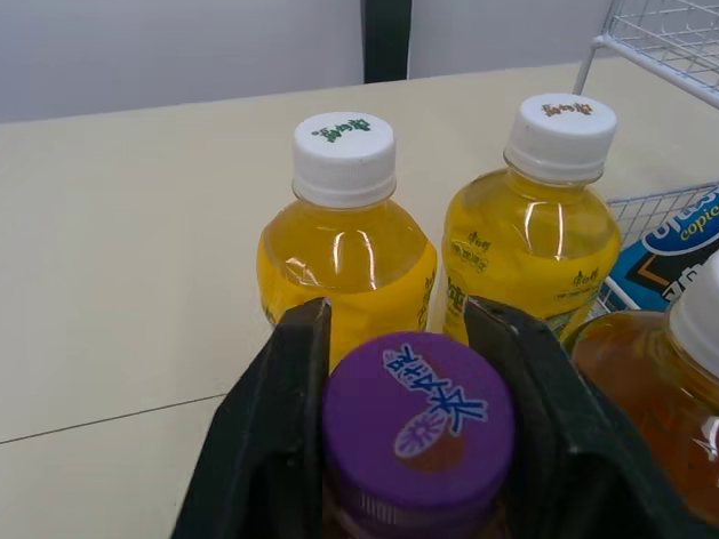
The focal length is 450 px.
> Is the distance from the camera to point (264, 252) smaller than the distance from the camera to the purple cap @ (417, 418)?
no
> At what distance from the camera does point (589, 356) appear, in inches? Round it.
5 inches
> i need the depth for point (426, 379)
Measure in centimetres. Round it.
7 centimetres
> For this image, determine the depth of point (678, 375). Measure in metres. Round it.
0.10 metres
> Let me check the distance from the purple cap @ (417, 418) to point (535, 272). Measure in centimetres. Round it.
9 centimetres
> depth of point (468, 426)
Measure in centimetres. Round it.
7 centimetres
